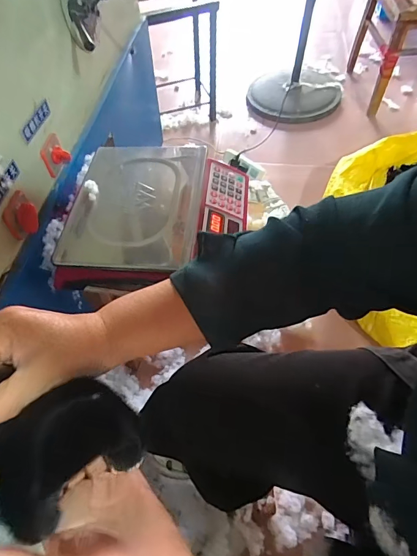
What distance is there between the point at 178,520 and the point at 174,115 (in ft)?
4.840

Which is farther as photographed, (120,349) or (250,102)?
(250,102)

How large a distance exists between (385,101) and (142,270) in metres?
1.593

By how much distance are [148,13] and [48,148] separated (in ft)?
2.870

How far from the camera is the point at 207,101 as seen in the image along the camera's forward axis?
67.45 inches

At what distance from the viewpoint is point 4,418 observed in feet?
0.788

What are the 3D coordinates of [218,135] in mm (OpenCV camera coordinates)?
(36, -610, 1570)

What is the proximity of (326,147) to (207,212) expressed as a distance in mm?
1145

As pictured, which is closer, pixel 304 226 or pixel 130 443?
pixel 130 443

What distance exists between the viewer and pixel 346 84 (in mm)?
1820

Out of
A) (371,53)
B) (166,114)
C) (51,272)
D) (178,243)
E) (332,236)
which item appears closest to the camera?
(332,236)

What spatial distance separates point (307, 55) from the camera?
2.092 metres

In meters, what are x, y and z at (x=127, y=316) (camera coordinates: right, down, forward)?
(-0.065, 0.029, 0.297)

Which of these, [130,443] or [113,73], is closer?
[130,443]

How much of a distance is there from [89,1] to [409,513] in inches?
33.53

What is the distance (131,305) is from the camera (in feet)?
0.994

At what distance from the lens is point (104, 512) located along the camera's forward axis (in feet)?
0.873

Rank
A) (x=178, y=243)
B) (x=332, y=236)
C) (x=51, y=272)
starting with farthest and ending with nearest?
(x=178, y=243), (x=51, y=272), (x=332, y=236)

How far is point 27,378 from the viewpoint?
24.9 cm

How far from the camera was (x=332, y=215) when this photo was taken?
0.321 metres

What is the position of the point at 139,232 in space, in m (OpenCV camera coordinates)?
(-0.147, -0.099, 0.782)

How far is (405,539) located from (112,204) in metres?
0.653

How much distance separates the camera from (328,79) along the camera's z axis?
1.763 m
